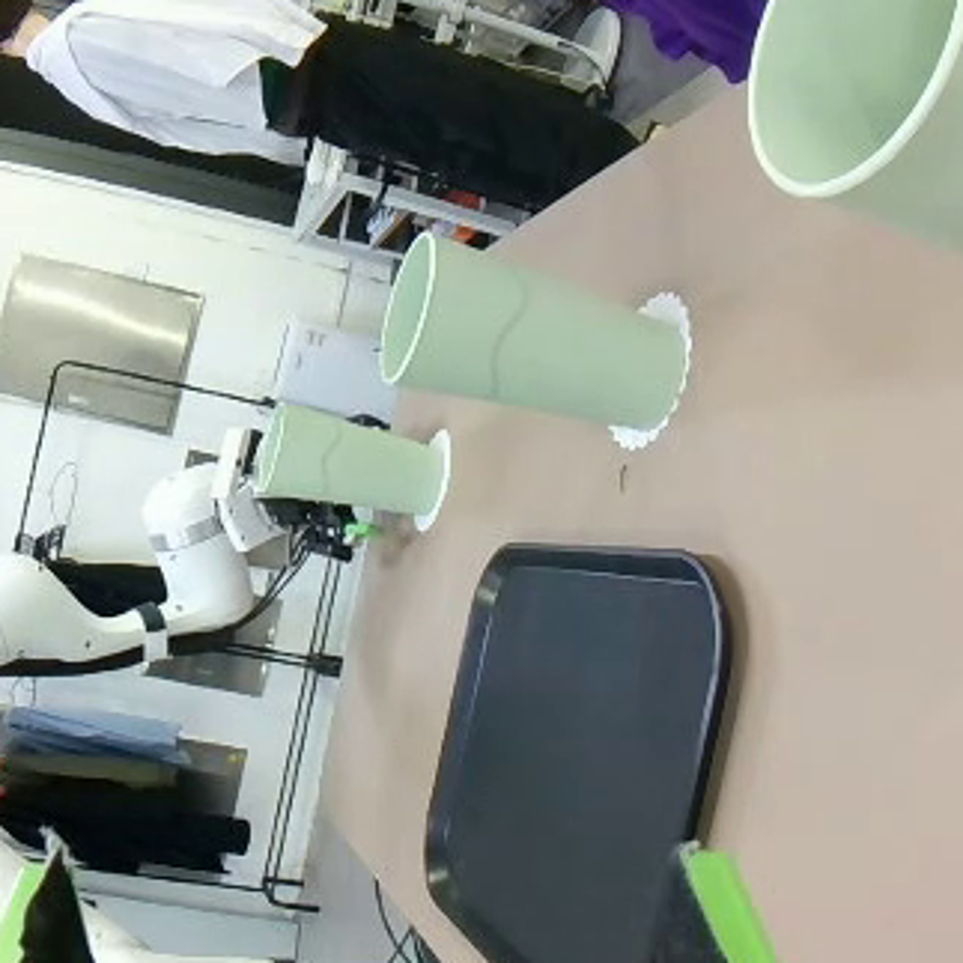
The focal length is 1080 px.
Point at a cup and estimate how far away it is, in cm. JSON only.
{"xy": [481, 326], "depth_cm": 56.6}
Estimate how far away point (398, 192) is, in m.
3.099
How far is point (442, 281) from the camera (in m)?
0.557
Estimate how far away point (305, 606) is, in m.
4.367
